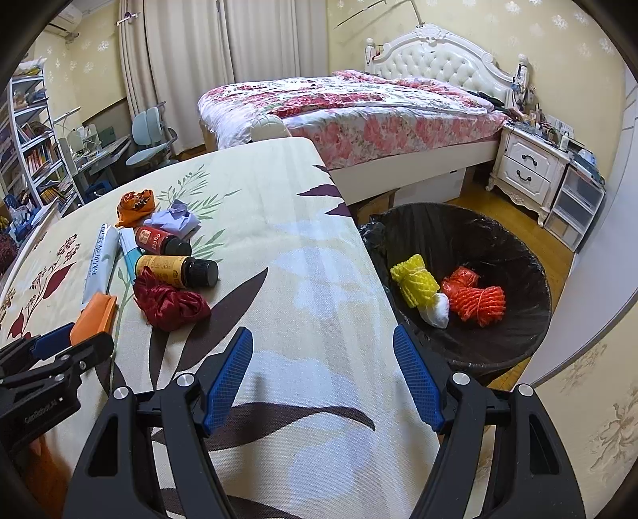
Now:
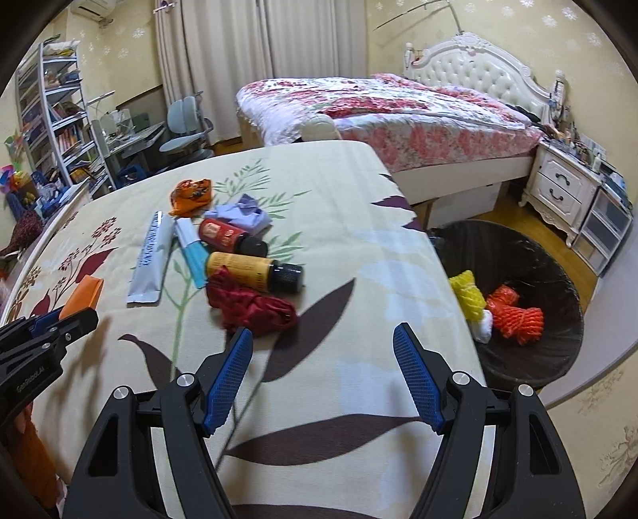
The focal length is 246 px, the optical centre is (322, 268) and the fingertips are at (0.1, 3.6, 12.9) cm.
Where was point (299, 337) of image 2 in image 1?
[210, 328]
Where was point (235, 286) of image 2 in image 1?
[156, 284]
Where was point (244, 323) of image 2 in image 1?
[159, 317]
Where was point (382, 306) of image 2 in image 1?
[292, 294]
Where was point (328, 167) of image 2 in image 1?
[263, 166]
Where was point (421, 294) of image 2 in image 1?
[337, 279]
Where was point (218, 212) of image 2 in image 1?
[153, 219]
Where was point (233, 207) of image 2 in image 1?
[166, 213]
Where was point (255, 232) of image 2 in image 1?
[183, 234]
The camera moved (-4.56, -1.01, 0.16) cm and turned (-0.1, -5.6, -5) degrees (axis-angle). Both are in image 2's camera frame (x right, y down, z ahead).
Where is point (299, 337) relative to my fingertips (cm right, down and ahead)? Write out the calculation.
Match in image 1: (210, 328)
Lens distortion: too large to triangulate
Depth ≈ 14.6 cm
Right of the camera = (x - centre x) × depth / focal length = (299 - 322) × 14.6 / 246 = -1.4 cm
Down from the camera = (y - centre y) × depth / focal length = (337 - 268) × 14.6 / 246 = 4.1 cm
Offset = (right, down, depth) - fingertips = (-1.4, 4.1, 14.6) - (0.1, 3.6, 12.9) = (-1.5, 0.5, 1.7) cm
Between the fingers? maybe
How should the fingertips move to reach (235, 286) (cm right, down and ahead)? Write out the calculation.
Match in image 1: (156, 284)
Lens distortion: too large to triangulate
Depth ≈ 14.9 cm
Right of the camera ≈ -5.5 cm
Down from the camera ≈ 1.1 cm
Offset = (right, down, depth) - fingertips = (-5.5, 1.1, 14.9) - (0.1, 3.6, 12.9) = (-5.6, -2.5, 2.0) cm
Between the fingers? no
